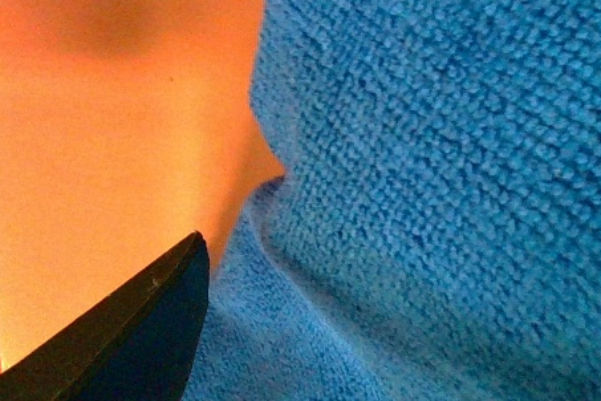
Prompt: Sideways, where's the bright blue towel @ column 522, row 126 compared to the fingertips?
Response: 0.4 inches to the right

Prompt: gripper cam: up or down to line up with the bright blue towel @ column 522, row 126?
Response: up

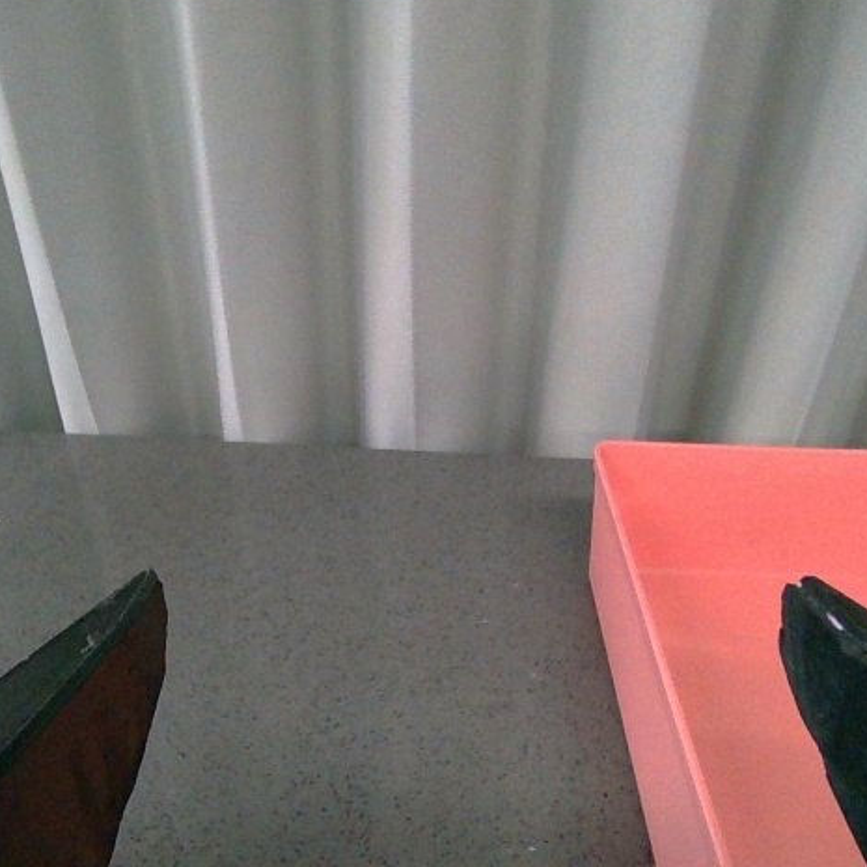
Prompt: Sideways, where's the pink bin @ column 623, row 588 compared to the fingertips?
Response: 4.5 inches to the right

